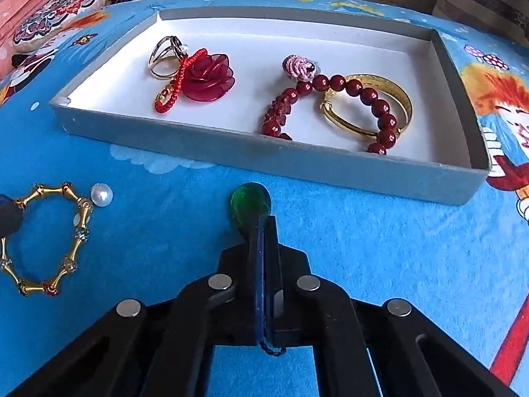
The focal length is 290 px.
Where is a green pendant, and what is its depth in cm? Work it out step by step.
Location: (250, 199)
Edge pixels: (232, 215), (267, 191)
Size in the image = sqrt((267 - 232)**2 + (215 - 191)**2) = 42 px
Real size ~ 2.2 cm
Distance from the camera = focal length * real size / size in the image = 290 * 2.2 / 42 = 15.2 cm
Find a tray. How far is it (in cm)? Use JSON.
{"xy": [434, 172], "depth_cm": 12.0}
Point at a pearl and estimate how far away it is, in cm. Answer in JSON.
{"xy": [102, 195], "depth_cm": 15.0}
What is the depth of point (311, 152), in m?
0.134
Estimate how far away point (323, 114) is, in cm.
18.7
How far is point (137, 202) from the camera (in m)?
0.156
